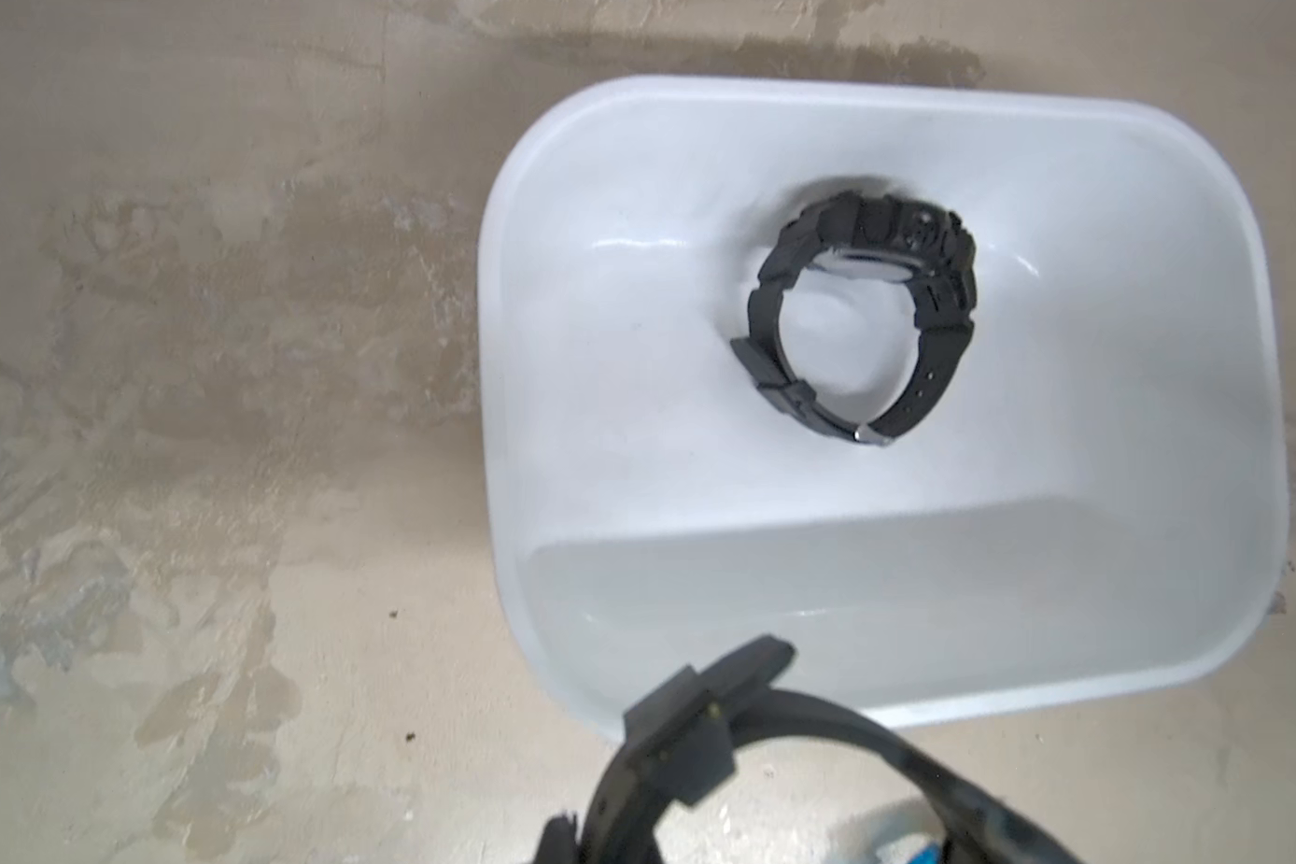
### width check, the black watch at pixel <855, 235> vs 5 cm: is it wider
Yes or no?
Yes

